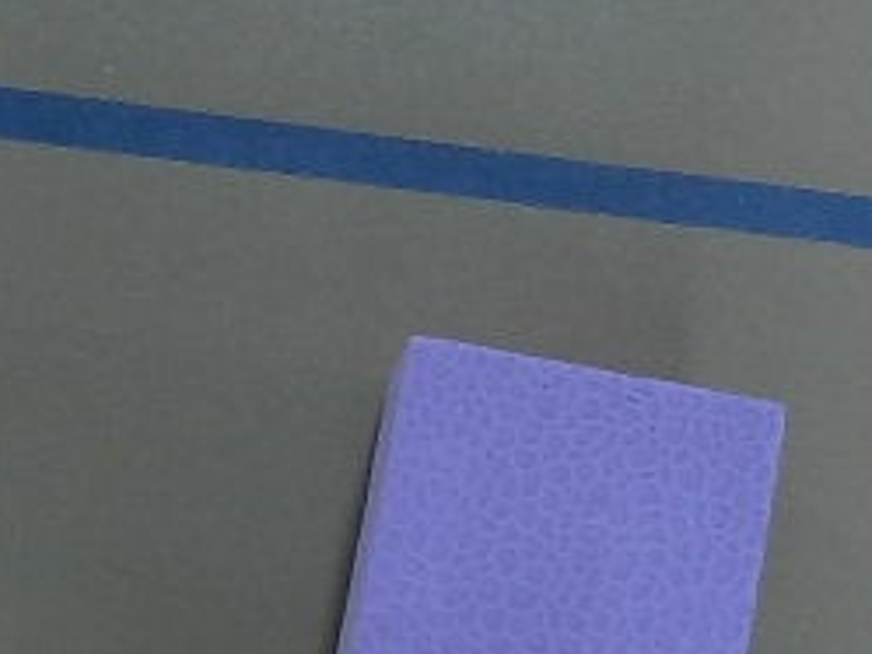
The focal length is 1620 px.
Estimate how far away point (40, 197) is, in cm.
31.0
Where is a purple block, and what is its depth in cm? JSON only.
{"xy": [551, 599], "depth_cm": 24.9}
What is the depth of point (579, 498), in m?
0.25
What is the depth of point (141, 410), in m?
0.31
